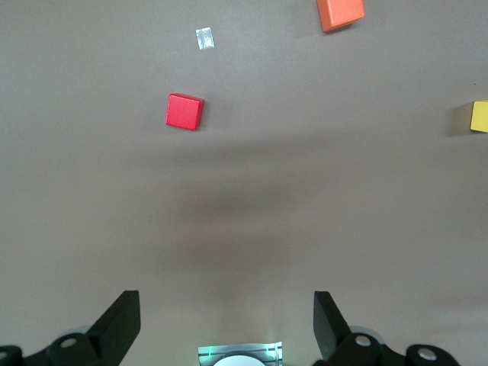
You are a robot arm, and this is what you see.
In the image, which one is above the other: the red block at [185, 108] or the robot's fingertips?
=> the red block at [185, 108]
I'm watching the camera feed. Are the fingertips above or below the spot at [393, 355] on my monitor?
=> above
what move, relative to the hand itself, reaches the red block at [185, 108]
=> left 8.5cm, up 15.7cm and forward 31.3cm
